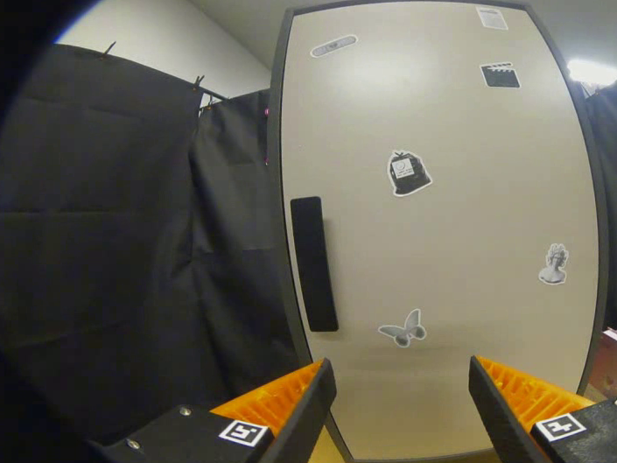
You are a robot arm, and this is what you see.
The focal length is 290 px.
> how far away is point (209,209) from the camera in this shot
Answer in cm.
It's 118.2 cm away.
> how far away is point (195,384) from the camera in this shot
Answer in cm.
It's 99.4 cm away.
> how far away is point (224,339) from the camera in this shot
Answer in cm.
It's 108.7 cm away.
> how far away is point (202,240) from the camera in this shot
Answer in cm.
It's 116.2 cm away.
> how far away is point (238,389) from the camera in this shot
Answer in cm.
It's 102.0 cm away.
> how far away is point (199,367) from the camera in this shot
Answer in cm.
It's 104.0 cm away.
